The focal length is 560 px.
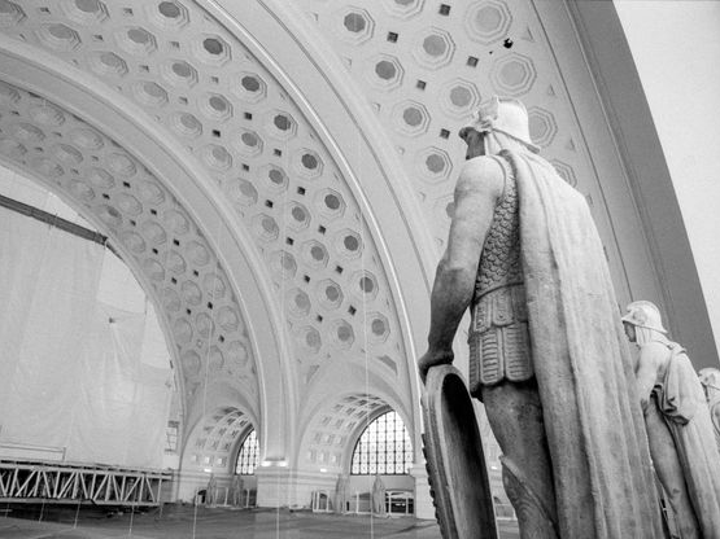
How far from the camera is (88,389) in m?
15.1

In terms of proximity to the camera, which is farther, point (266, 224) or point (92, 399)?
point (92, 399)

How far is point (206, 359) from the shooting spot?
565 inches

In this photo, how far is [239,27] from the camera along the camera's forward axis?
28.6 ft

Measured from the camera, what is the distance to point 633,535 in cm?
164

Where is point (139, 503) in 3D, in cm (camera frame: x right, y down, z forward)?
(-578, 613, 1448)

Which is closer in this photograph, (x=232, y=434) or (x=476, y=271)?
(x=476, y=271)

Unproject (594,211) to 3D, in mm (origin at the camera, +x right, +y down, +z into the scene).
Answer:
(2888, -711, 7001)

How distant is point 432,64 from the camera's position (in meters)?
8.06

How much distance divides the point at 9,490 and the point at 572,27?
14903 mm

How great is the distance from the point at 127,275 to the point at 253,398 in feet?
21.8

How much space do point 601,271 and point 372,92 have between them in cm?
733

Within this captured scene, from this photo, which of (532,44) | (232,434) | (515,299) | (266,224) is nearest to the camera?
(515,299)

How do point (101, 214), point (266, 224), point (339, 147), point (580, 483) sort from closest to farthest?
point (580, 483), point (339, 147), point (266, 224), point (101, 214)

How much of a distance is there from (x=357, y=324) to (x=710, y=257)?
643 centimetres

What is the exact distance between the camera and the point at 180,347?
14.9 metres

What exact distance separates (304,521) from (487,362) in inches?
343

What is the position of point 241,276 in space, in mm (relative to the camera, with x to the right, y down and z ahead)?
(-2581, 156, 12146)

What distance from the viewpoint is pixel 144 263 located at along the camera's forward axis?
1440 centimetres

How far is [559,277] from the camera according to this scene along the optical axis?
1.86 meters

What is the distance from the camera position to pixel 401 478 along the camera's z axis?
1633cm

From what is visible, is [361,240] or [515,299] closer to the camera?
[515,299]

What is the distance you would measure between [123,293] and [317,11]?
466 inches
